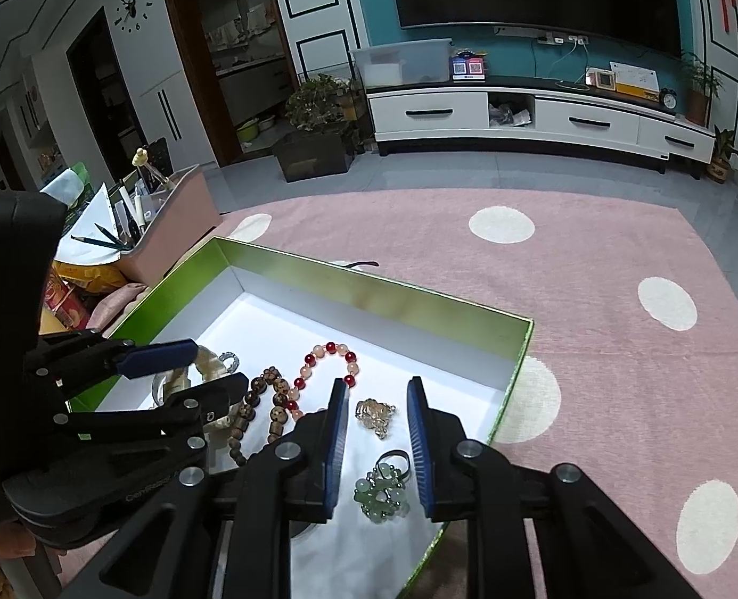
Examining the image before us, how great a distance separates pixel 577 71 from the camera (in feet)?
3.95

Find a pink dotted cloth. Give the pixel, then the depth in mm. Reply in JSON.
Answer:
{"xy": [624, 385], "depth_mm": 171}

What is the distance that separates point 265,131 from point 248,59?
1231mm

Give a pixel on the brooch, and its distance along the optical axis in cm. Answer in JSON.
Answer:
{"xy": [375, 414], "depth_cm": 18.8}

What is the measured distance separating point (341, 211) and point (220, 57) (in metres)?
3.78

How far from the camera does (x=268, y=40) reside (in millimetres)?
2821

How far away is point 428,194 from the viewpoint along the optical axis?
38.6 centimetres

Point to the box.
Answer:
(507, 377)

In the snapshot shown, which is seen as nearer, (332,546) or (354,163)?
(332,546)

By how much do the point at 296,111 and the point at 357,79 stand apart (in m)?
0.40

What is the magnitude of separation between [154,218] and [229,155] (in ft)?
8.07

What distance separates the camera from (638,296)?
0.22 m

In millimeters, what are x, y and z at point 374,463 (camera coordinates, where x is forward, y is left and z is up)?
(180, -2, -99)

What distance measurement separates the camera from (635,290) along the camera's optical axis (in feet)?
0.73

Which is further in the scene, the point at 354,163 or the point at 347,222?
the point at 354,163

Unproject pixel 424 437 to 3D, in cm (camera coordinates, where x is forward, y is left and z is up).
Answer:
(8.3, -1.5, -3.8)

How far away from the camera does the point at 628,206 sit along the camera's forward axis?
299mm

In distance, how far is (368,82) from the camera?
1402 millimetres

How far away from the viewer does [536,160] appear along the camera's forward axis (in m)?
1.39

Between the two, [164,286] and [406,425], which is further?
[164,286]
